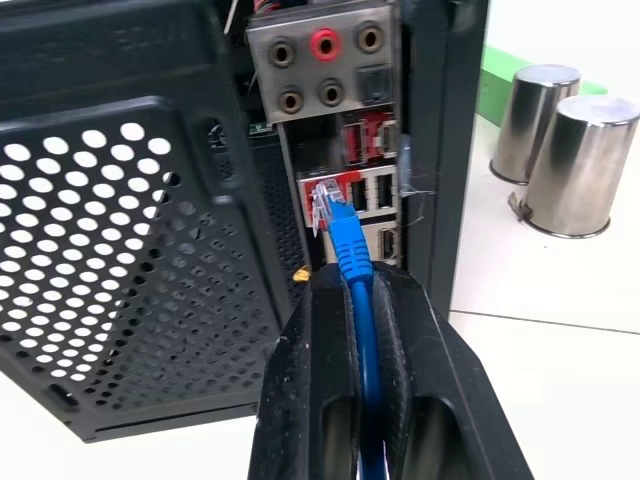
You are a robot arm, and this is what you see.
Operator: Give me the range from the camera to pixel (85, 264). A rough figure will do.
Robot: 13 cm.
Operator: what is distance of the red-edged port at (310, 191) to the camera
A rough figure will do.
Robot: 13 cm.
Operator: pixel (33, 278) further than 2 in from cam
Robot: Yes.
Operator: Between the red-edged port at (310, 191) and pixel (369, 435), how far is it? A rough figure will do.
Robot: 8 cm.
